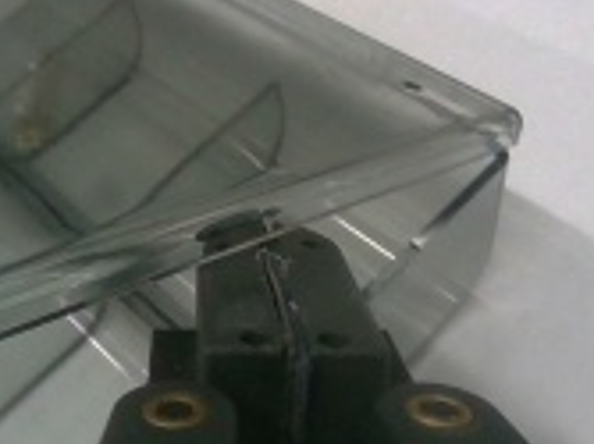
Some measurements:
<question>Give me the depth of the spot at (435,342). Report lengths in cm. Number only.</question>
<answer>17.2</answer>
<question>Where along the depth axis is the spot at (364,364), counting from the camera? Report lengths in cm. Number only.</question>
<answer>8.1</answer>
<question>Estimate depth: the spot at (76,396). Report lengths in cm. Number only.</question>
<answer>17.4</answer>
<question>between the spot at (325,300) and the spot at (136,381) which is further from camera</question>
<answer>spot at (136,381)</answer>
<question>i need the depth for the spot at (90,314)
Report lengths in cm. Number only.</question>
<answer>18.5</answer>
